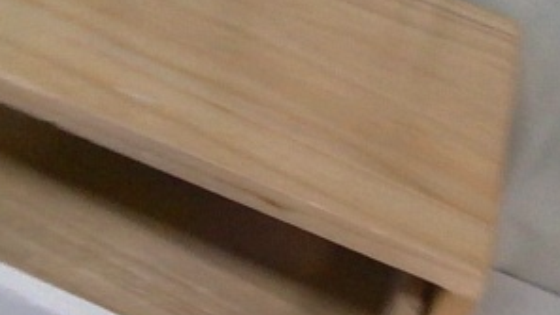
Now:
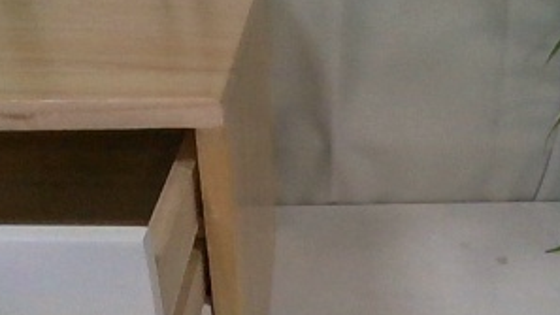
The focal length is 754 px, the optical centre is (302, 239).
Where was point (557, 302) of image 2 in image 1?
out of view
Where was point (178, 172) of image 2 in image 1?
[403, 312]
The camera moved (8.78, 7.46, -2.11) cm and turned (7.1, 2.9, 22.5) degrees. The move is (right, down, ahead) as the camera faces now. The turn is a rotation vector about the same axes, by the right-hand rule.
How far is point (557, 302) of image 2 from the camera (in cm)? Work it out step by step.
Same point in image 1: out of view, so can't triangulate
Depth by eye ≈ 52.1 cm
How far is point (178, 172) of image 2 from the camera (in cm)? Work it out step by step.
Same point in image 1: (403, 312)
Lens distortion: small
Corrected for the turn = (403, 312) rotated by (-7.1, -2.9, -22.5) degrees = (405, 367)
Parallax in x = 405 − 178 = 227 px
Pixels from centre = 405 − 302 = 103 px
Depth = (focal length × move right − pixels from centre × move ahead) / parallax = (754 × 8.78 − 103 × (-2.11)) / 227 = (6620.12 − (-217.33)) / 227 = 6837.45 / 227 = 30.1 cm
